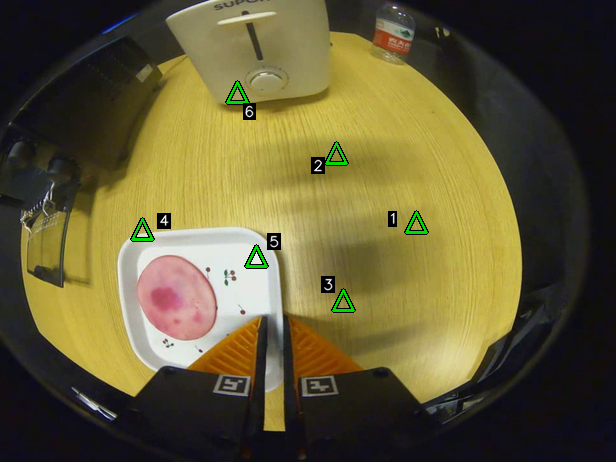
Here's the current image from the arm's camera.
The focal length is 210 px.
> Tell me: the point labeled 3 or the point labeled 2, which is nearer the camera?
The point labeled 3.
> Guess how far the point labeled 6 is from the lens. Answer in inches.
6.4 inches.
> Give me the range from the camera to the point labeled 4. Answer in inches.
6.3 inches.
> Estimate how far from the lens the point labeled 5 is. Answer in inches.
6.1 inches.
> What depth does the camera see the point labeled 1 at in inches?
6.3 inches.
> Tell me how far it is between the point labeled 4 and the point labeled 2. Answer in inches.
8.2 inches.
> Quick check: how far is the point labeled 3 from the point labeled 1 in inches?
3.8 inches.
